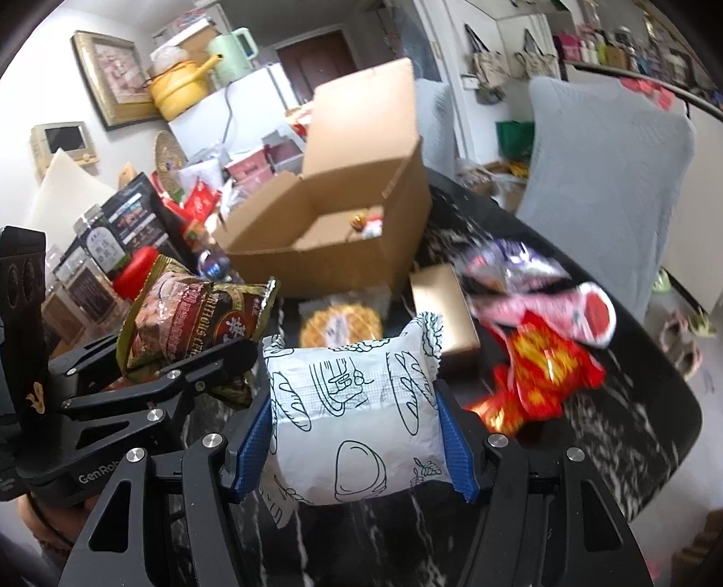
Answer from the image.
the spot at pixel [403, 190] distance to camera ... 30.3 cm
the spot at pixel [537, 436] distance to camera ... 15.8 cm
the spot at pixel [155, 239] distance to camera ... 41.5 cm
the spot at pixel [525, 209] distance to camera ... 61.2 cm
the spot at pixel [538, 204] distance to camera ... 56.8 cm
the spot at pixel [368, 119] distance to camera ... 44.0 cm
